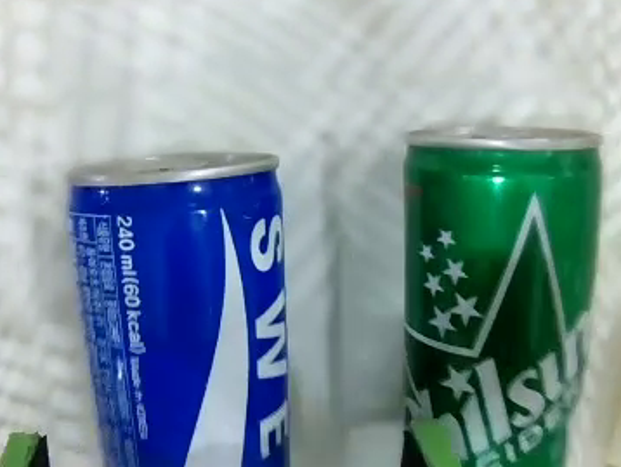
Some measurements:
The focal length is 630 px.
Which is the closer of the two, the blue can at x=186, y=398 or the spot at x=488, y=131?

The blue can at x=186, y=398.

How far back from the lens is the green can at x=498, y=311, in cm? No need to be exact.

14 cm.

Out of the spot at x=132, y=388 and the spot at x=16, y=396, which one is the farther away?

The spot at x=16, y=396.

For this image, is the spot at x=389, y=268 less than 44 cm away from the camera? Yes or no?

Yes.

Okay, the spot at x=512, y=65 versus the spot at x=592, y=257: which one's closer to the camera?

The spot at x=592, y=257.

